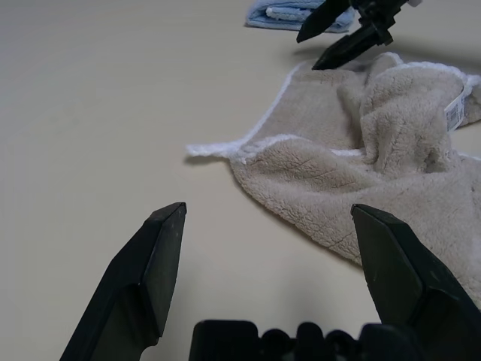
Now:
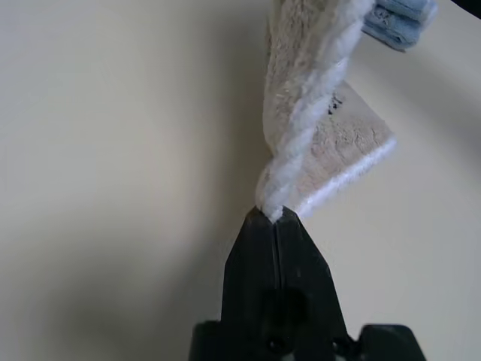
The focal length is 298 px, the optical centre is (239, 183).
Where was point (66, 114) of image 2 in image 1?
[134, 164]
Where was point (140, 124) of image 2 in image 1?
[181, 153]
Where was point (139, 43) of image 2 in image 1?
[158, 107]
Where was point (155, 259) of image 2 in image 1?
[226, 221]
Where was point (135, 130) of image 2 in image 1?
[180, 157]
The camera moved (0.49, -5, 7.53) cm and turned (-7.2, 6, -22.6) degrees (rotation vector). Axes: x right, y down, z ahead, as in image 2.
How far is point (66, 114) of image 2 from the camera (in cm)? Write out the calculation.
Match in image 1: (134, 164)
Lens distortion: small
Corrected for the turn = (134, 164) rotated by (7.2, -6, 22.6) degrees = (119, 77)
Shift in x = 119 - 66 = 53 px
Pixels from centre = 119 - 239 = -120 px
Depth = (focal length × move right - pixels from centre × move ahead) / shift = (298 × 0.49 - (-120) × 7.53) / 53 = (146.02 - (-903.6)) / 53 = 1049.62 / 53 = 19.8 cm
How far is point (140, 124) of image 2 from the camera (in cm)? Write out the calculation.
Match in image 1: (181, 153)
Lens distortion: small
Corrected for the turn = (181, 153) rotated by (7.2, -6, 22.6) degrees = (171, 87)
Shift in y = 87 - 124 = -37 px
Pixels from centre = 87 - 183 = -96 px
Depth = (focal length × move down - pixels from centre × move ahead) / shift = (298 × (-5) - (-96) × 7.53) / (-37) = (-1490 - (-722.88)) / (-37) = -767.12 / (-37) = 20.7 cm
